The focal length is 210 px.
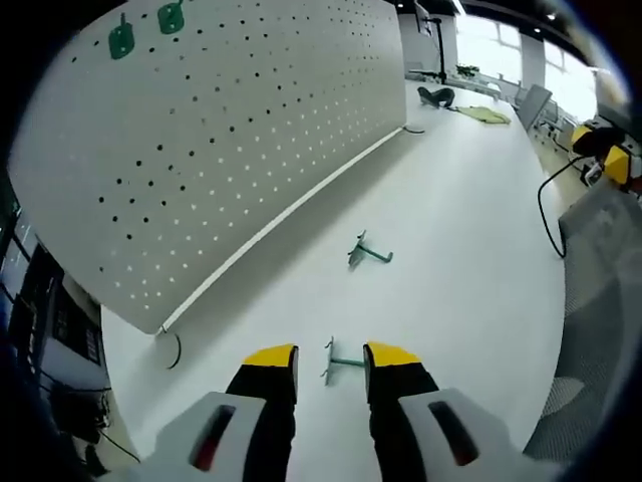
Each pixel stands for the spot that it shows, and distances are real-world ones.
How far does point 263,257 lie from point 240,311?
0.078 metres

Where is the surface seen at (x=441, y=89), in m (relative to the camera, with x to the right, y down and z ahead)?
(0.501, -0.676, 0.633)

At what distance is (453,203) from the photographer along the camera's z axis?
0.891ft

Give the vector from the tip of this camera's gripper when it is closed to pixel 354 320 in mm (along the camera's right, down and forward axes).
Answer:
(29, 21, 68)

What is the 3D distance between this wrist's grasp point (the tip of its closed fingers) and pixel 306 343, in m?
0.076

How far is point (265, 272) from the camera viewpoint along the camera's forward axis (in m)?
0.250

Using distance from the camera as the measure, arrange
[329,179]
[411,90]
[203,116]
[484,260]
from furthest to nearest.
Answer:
1. [411,90]
2. [329,179]
3. [484,260]
4. [203,116]

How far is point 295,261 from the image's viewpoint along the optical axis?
0.253 metres

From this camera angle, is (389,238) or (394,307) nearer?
(394,307)

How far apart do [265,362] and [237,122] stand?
22.7 cm

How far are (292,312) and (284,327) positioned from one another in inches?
0.72

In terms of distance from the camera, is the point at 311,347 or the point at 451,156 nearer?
the point at 311,347

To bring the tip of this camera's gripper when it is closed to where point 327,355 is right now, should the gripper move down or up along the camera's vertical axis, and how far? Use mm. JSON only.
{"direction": "down", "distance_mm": 49}

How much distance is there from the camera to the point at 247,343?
192 mm

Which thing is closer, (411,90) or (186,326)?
(186,326)

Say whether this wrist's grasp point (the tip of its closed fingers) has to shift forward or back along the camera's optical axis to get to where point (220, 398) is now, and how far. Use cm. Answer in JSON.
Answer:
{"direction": "back", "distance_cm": 7.1}

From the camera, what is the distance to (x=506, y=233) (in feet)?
0.714

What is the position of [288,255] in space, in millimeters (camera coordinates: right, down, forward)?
(-48, 12, 261)

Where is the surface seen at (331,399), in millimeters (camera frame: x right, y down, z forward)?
(4, 131, 147)

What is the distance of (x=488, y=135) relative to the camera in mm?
440

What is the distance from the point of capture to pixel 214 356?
0.184 meters

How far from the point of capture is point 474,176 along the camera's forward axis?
309mm

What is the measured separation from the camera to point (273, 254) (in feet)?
0.874

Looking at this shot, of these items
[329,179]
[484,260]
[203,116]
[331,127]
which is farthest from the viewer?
[329,179]

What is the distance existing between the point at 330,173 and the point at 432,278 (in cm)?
24.0

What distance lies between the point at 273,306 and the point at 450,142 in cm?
52.2

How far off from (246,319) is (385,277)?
15.8cm
